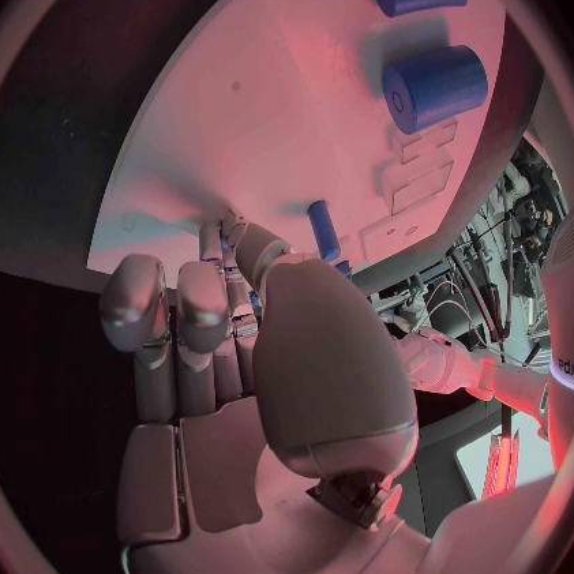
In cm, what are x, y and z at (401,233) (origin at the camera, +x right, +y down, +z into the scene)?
(17.8, -6.5, 25.0)

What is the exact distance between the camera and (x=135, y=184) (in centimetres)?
8.5

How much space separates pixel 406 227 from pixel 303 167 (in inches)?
7.90

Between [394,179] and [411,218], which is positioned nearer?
[394,179]

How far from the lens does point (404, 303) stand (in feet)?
5.13

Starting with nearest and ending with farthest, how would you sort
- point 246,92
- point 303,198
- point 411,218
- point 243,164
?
point 246,92 < point 243,164 < point 303,198 < point 411,218

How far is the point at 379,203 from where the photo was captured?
185 millimetres

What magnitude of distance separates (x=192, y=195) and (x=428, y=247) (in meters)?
0.52

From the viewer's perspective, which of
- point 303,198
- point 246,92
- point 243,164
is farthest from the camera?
point 303,198

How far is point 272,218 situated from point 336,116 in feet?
0.28

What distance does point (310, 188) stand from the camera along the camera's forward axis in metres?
0.14

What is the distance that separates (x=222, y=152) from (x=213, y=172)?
0.045ft

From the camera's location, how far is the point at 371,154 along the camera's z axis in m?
0.12

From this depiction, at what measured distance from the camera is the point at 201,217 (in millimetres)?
127

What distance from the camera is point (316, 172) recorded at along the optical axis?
128mm

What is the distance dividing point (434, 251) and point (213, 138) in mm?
616

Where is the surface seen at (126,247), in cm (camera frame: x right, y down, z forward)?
(-15.0, -3.0, 12.9)

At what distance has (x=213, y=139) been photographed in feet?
0.28

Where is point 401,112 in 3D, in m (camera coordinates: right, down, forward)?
(0.067, -0.079, 0.075)

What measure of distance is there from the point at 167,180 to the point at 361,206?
18.0cm

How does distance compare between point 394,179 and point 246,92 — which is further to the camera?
point 394,179

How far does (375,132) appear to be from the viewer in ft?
0.35

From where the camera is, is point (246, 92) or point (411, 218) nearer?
point (246, 92)
